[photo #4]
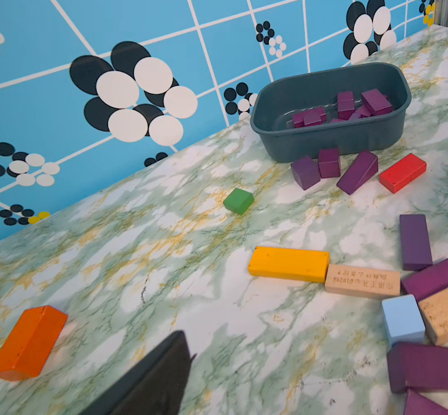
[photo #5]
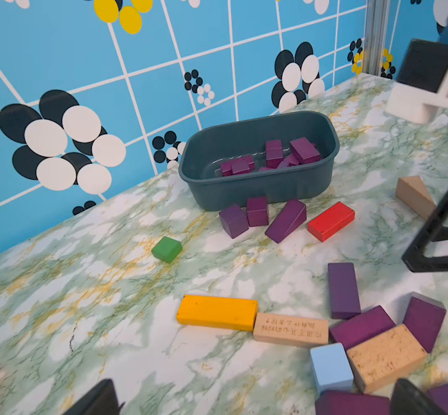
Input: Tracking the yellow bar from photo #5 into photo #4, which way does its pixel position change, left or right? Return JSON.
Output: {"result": "right"}
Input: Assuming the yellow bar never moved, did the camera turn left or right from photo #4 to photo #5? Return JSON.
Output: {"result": "right"}
